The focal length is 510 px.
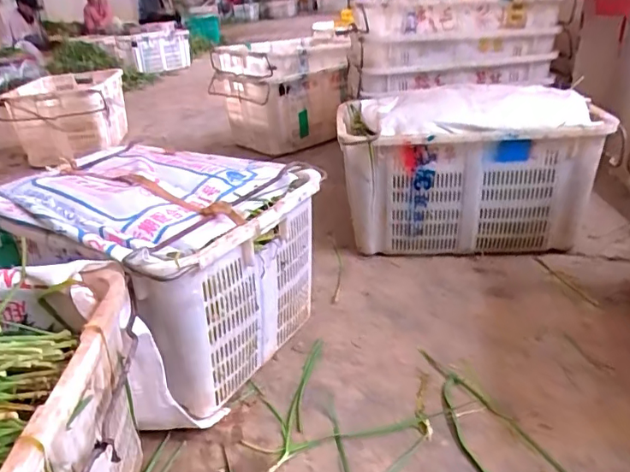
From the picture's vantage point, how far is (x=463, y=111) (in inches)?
60.28

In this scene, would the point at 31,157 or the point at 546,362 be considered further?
the point at 31,157

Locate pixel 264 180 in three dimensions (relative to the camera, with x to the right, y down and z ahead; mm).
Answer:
(-110, -119, 1098)

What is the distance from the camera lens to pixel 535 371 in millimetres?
1077

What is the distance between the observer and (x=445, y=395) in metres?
0.980

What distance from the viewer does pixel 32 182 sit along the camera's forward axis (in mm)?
1031

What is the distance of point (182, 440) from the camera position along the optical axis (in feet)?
3.031

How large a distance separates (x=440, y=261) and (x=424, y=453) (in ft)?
2.229

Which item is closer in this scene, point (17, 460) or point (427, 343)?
point (17, 460)

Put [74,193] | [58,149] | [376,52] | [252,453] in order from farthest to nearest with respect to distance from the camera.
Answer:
1. [58,149]
2. [376,52]
3. [74,193]
4. [252,453]

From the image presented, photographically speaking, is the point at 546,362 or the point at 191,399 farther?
the point at 546,362

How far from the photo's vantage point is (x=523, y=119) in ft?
4.814

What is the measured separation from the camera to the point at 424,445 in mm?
891

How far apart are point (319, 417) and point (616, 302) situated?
0.786 meters

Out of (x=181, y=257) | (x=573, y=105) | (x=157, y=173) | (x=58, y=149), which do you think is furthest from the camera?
(x=58, y=149)

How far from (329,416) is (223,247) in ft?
1.227

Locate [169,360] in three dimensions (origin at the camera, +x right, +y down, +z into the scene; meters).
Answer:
(-0.260, 0.223, 0.903)

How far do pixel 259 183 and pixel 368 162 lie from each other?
0.397 meters

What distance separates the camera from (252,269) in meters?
0.920

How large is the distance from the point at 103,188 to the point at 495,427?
0.858m

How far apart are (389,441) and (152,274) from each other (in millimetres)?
499

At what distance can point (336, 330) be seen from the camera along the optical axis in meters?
1.217

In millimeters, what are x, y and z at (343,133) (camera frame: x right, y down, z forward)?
(76, -276, 1393)
